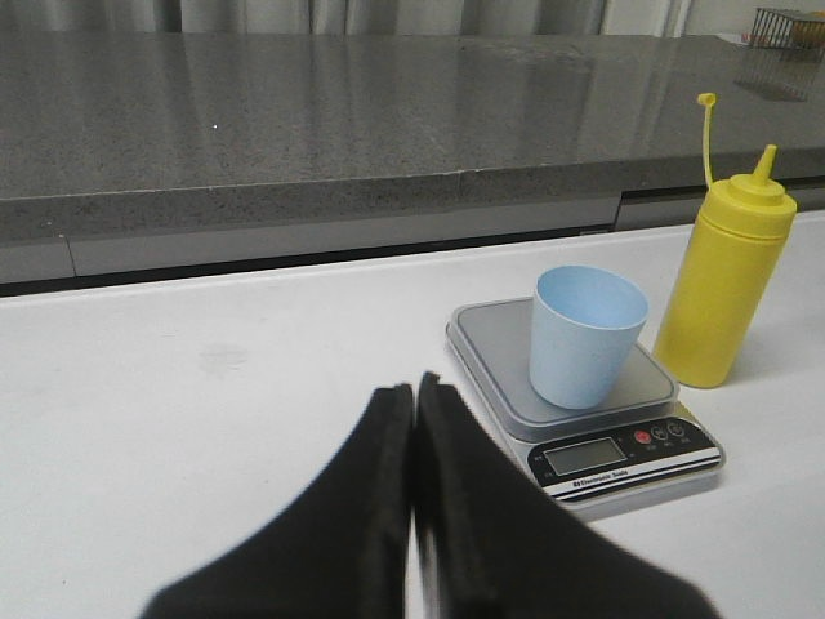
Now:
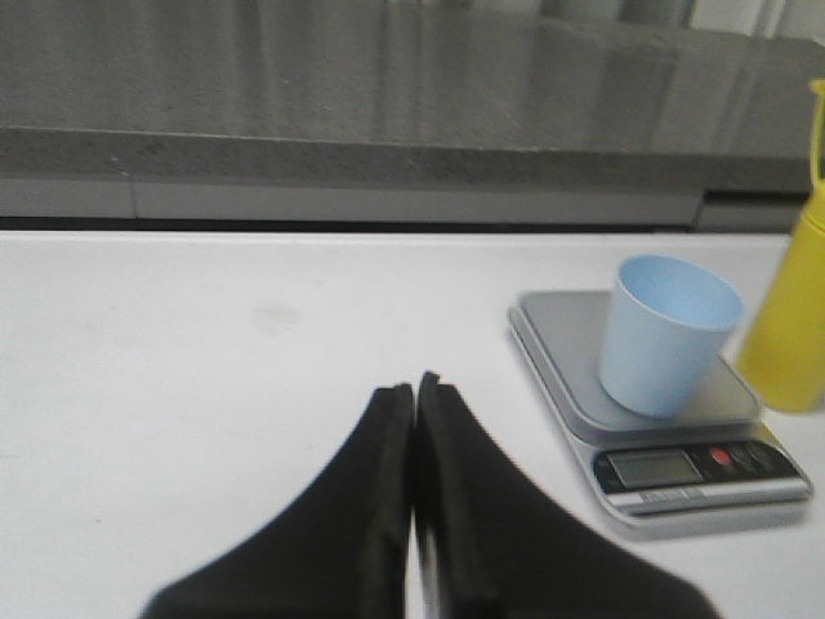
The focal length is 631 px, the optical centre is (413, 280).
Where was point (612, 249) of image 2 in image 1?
[541, 254]
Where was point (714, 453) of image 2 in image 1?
[637, 434]
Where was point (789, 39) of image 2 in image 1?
[696, 36]
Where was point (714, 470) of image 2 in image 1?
[637, 449]
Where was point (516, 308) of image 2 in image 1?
[452, 323]
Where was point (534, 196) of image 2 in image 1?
[464, 214]
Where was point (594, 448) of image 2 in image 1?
[530, 445]
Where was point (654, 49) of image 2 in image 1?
[569, 59]
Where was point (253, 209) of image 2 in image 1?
[195, 254]
